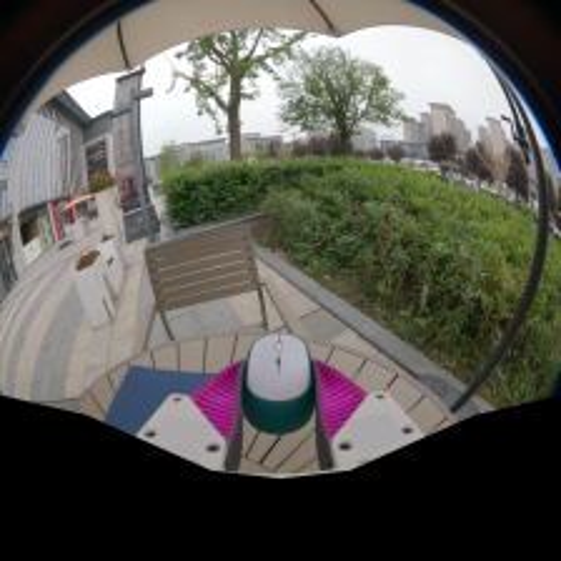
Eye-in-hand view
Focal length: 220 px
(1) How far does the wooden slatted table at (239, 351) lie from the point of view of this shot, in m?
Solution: about 0.425 metres
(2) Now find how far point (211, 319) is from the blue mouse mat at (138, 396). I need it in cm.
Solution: about 138.2 centimetres
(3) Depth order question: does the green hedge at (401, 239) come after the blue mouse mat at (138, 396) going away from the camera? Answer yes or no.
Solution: yes
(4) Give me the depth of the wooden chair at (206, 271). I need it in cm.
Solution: about 87.6 centimetres
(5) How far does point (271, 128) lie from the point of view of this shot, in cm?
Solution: about 440.4 centimetres
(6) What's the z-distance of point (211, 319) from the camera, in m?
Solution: about 1.660 metres
